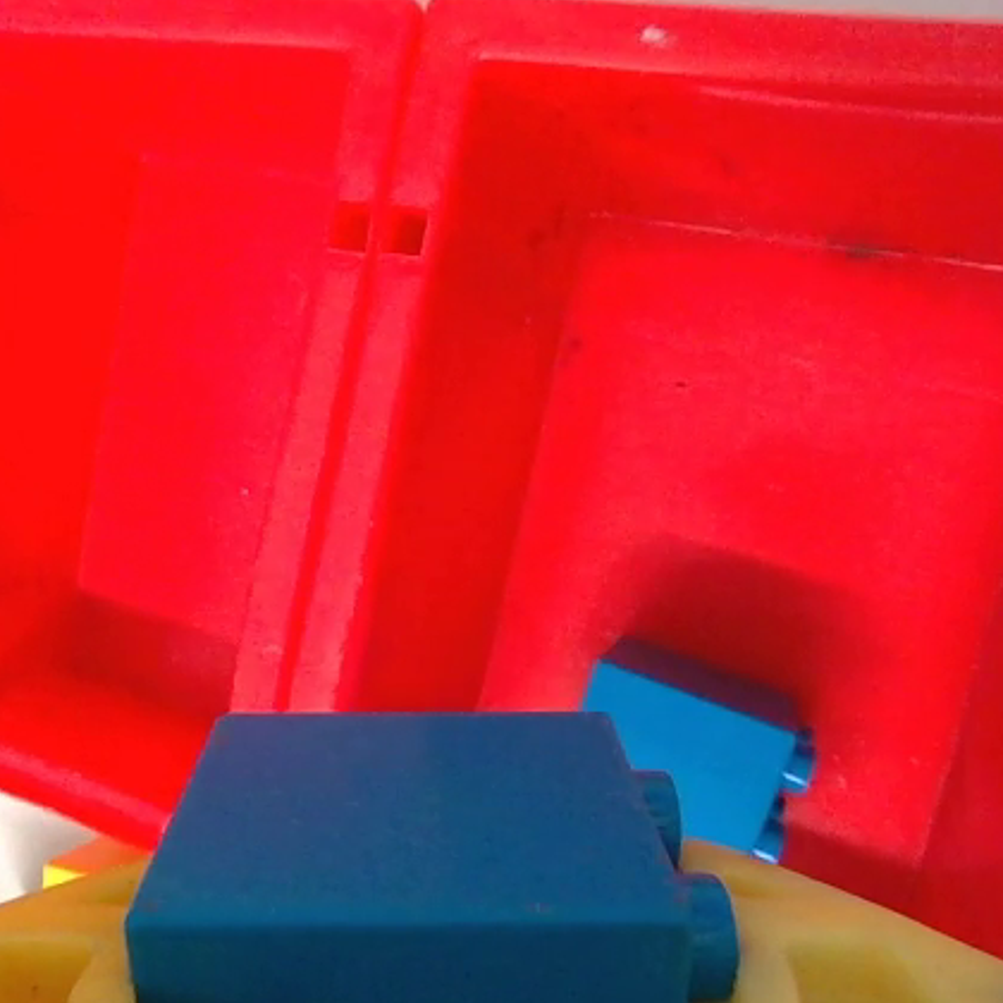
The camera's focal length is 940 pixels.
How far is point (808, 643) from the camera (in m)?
0.195
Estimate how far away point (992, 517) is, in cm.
18.1
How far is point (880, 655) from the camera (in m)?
0.190
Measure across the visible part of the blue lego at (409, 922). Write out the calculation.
Physical size ≈ 4.3 cm
Opposite edges: (127, 922), (731, 922)
Size in the image = 731 - 127 = 604 px
